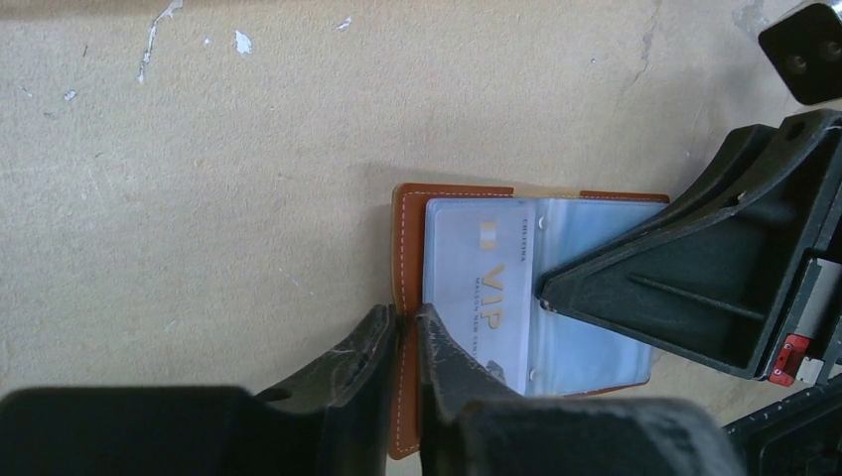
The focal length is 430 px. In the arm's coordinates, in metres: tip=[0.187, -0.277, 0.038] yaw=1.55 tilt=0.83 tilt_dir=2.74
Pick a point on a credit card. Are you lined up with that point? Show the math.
Credit card: at (478, 230)
Where the gripper would land, going straight down: (381, 298)
Error right in the picture ≈ 0.032 m
Error up in the picture ≈ 0.029 m
Picture right, in the arm's axes = (cos(yaw), sin(yaw)) = (cos(1.55), sin(1.55)) = (0.021, 1.000)
Picture up, in the arm's axes = (-sin(yaw), cos(yaw)) = (-1.000, 0.021)
Move = error right × picture right + error up × picture up = 0.032 × (0.021, 1.000) + 0.029 × (-1.000, 0.021) = (-0.028, 0.033) m
Goal = tip + move = (0.187, -0.277) + (-0.028, 0.033) = (0.159, -0.244) m
Distance to move = √((-0.028)² + 0.033²) = 0.043 m
Lined up (within 0.02 m)? 0.043 ≥ 0.02, so no
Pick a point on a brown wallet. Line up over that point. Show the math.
Brown wallet: at (413, 193)
Where the gripper would land, going straight down: (381, 298)
Error right in the picture ≈ 0.005 m
Error up in the picture ≈ 0.042 m
Picture right, in the arm's axes = (cos(yaw), sin(yaw)) = (cos(1.55), sin(1.55)) = (0.021, 1.000)
Picture up, in the arm's axes = (-sin(yaw), cos(yaw)) = (-1.000, 0.021)
Move = error right × picture right + error up × picture up = 0.005 × (0.021, 1.000) + 0.042 × (-1.000, 0.021) = (-0.042, 0.006) m
Goal = tip + move = (0.187, -0.277) + (-0.042, 0.006) = (0.145, -0.271) m
Distance to move = √((-0.042)² + 0.006²) = 0.042 m
Lined up already (within 0.02 m)? 0.042 ≥ 0.02, so no
